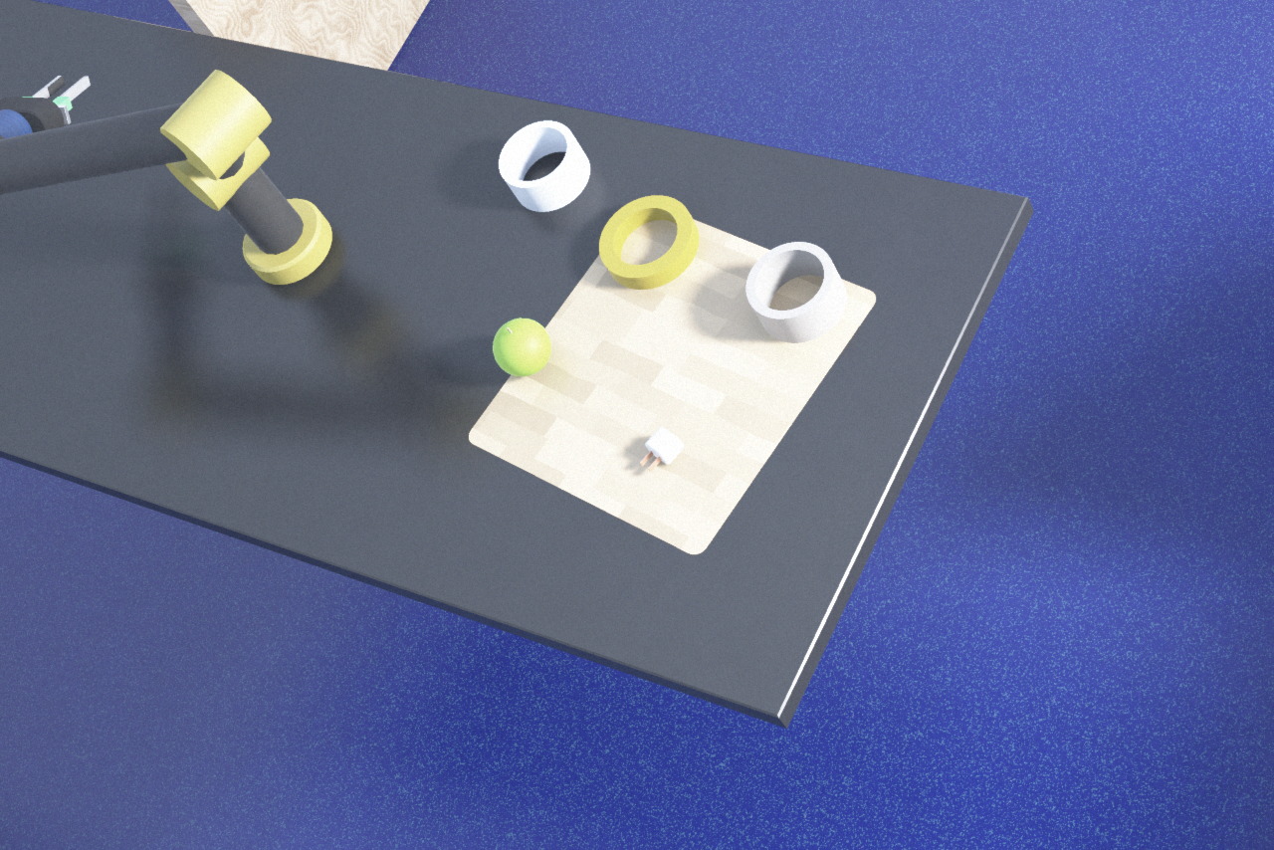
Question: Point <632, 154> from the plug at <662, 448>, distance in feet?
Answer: It's about 1.4 feet.

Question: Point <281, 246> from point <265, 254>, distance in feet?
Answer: It's about 0.1 feet.

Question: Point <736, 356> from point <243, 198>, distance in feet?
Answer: It's about 2.0 feet.

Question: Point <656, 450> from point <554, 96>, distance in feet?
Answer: It's about 5.2 feet.

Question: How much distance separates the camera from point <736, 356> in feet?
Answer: Close to 8.3 feet.

